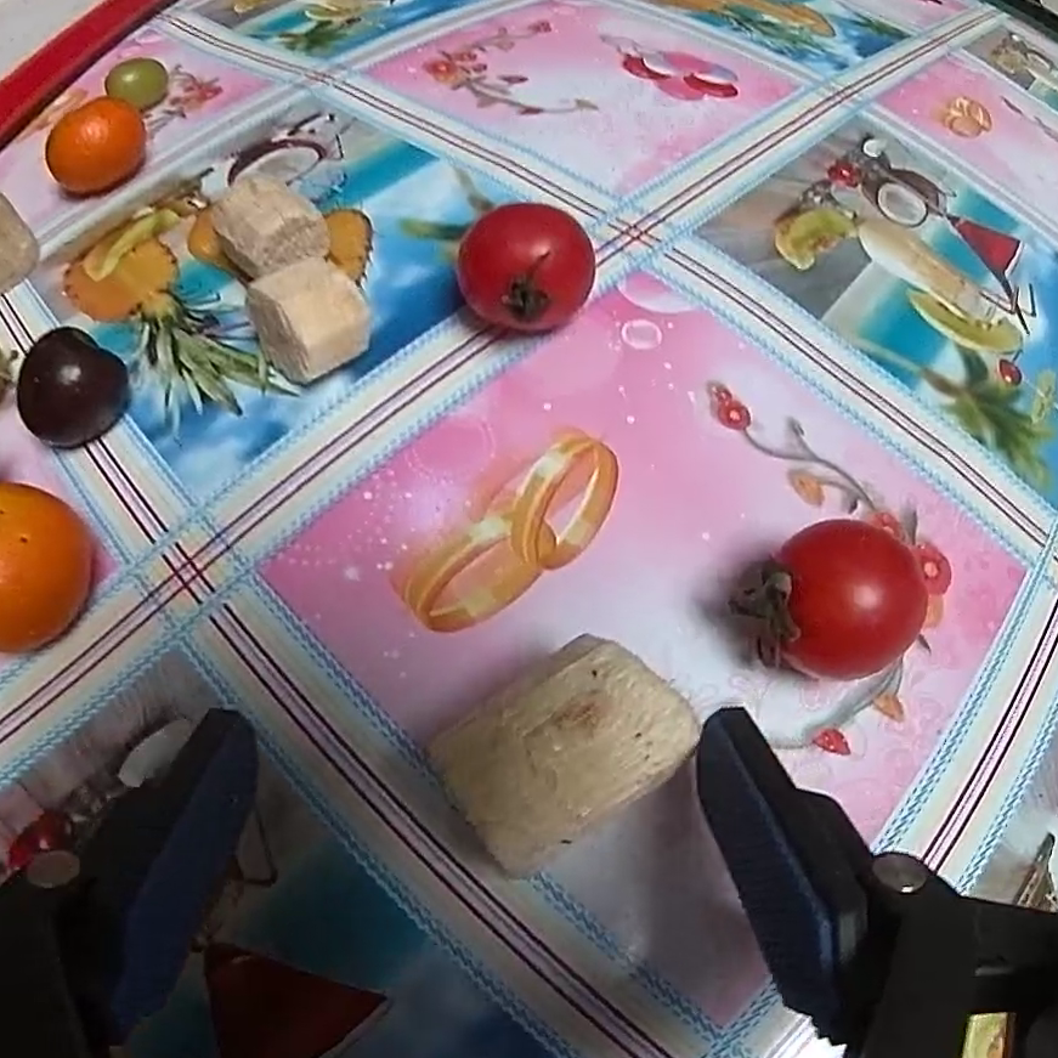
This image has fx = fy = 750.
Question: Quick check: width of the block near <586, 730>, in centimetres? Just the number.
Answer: 3.4

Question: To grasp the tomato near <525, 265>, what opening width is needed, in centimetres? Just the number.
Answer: 3.0

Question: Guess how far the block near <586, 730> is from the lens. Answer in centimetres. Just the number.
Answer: 10.0

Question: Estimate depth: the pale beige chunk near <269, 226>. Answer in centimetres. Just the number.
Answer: 16.5

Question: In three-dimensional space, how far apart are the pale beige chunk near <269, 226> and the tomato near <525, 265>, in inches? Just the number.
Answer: 2.5

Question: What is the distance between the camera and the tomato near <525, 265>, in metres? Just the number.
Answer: 0.150

